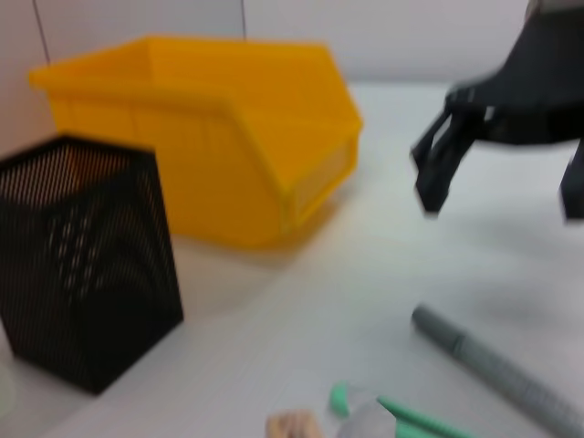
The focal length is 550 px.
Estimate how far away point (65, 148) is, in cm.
32.8
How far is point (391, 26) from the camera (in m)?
0.784
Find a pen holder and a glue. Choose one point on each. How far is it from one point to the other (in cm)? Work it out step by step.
Pen holder: at (82, 265), depth ≈ 26.8 cm
Glue: at (502, 370), depth ≈ 28.2 cm
Gap in the image plane ≈ 21.3 cm
Depth gap = 28.2 - 26.8 = 1.4 cm
Straight-line distance = √(gap in the image plane² + depth gap²) = √(21.3² + 1.4²) = 21.3 cm
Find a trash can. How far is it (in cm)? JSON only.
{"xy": [210, 137], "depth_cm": 37.1}
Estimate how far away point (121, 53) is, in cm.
49.6
